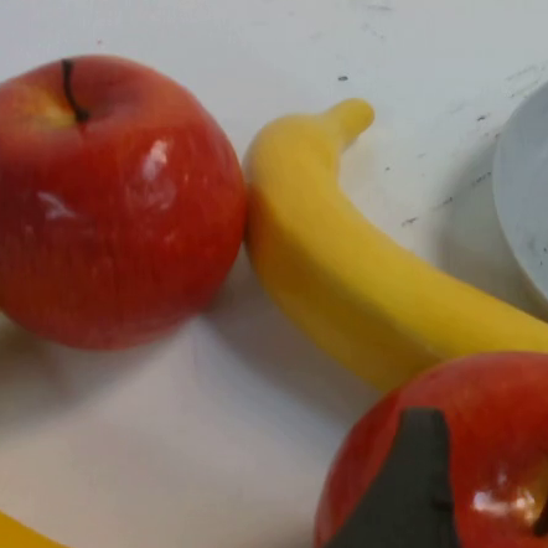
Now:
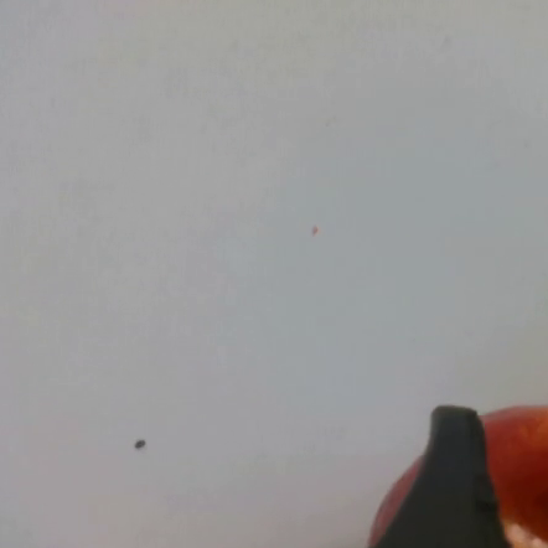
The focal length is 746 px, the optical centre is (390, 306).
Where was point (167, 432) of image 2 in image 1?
out of view
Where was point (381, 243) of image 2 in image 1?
[144, 58]
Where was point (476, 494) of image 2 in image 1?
on the gripper
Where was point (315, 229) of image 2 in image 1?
[99, 44]
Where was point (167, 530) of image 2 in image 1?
out of view
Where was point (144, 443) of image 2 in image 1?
out of view
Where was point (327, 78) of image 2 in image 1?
out of view
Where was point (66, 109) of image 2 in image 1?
out of view
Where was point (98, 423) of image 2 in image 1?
out of view
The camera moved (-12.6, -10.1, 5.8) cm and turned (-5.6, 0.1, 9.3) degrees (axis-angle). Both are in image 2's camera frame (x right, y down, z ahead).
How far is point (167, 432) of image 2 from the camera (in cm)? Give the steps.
Match in image 1: out of view, so can't triangulate
Depth by eye ≈ 23.3 cm
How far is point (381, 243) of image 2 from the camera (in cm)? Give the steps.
Match in image 1: (144, 58)
Lens distortion: small
Corrected for the turn = (144, 58) rotated by (5.6, -0.1, -9.3) degrees = (90, 20)
Shift in x = 90 − 381 = -291 px
Pixels from centre = 90 − 390 = -300 px
Depth = (focal length × move right − pixels from centre × move ahead) ÷ shift = (746 × (-12.6) − (-300) × 5.8) ÷ (-291) = (-9399.6 − (-1740)) ÷ (-291) = -7659.6 ÷ (-291) = 26.3 cm
